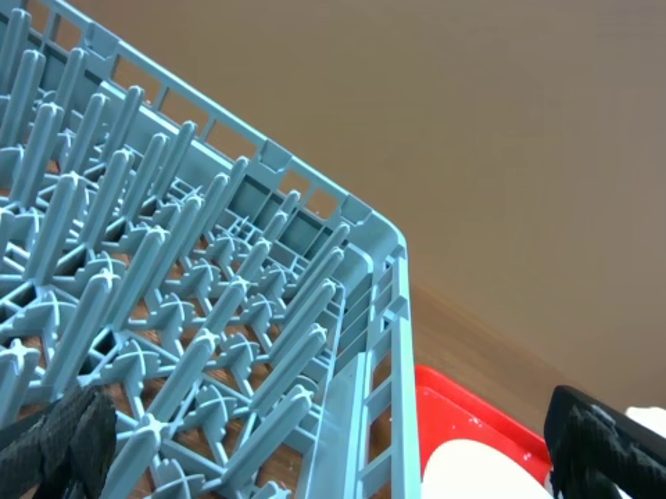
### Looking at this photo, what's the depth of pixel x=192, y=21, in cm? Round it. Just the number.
53

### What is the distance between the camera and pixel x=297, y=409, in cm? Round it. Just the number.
21

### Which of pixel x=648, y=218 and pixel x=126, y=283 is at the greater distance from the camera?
pixel x=648, y=218

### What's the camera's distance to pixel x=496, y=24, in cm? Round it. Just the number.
50

